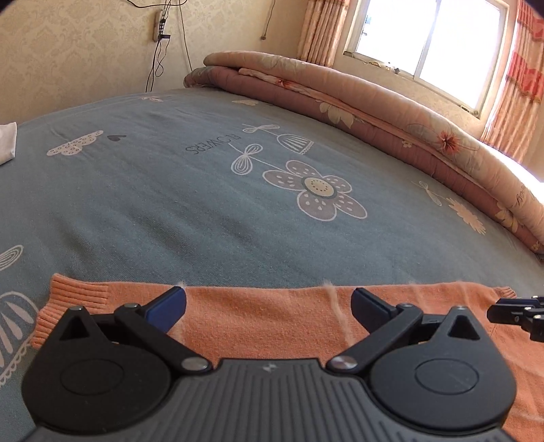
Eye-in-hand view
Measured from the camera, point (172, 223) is 26.7 cm away.
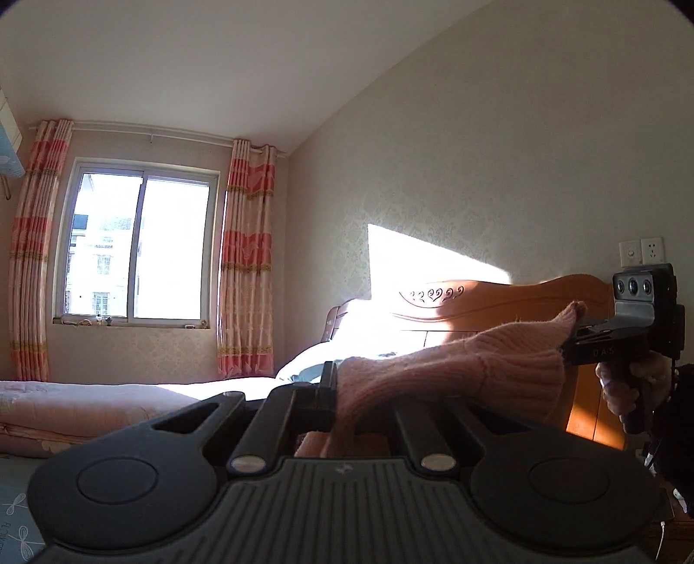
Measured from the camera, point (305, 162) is 267.7 cm away.
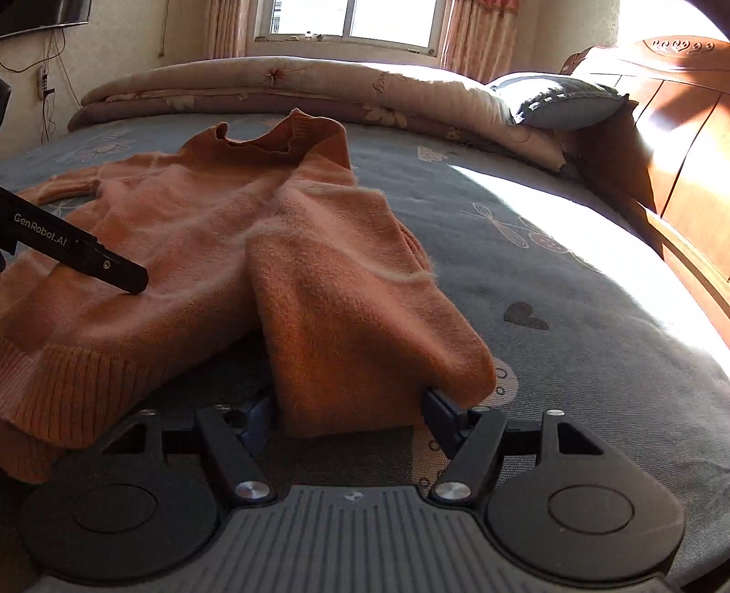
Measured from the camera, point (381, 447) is 16.5 cm away.
